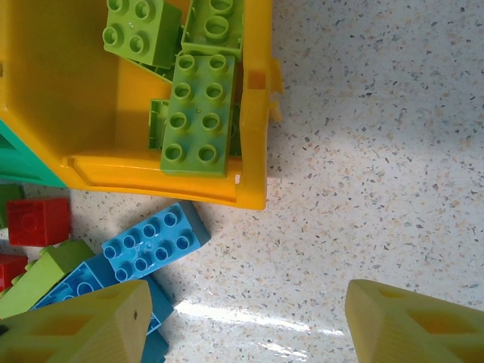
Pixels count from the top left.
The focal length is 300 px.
**Question:** Could you tell me how far apart the blue brick at (x=172, y=234) and the yellow container at (x=74, y=101) really are (centimetres)? Format: JSON
**Answer:** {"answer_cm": 9.4}

**Question:** How far is the yellow container at (x=74, y=101) from where the picture was taken (centimetres)? Format: JSON
**Answer:** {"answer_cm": 16.5}

**Question:** real length of the blue brick at (x=172, y=234) (centimetres)? Format: JSON
**Answer:** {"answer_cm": 6.6}

**Question:** At what distance from the camera does the red lego at (x=39, y=222) appear (centimetres)? Format: JSON
**Answer:** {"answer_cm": 19.9}

**Question:** Is the breadth of the blue brick at (x=172, y=234) smaller than 5.6 centimeters? Format: JSON
**Answer:** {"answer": true}

**Question:** What's the distance to the blue brick at (x=172, y=234) from the camera position (centimetres)? Format: JSON
**Answer:** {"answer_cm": 18.3}

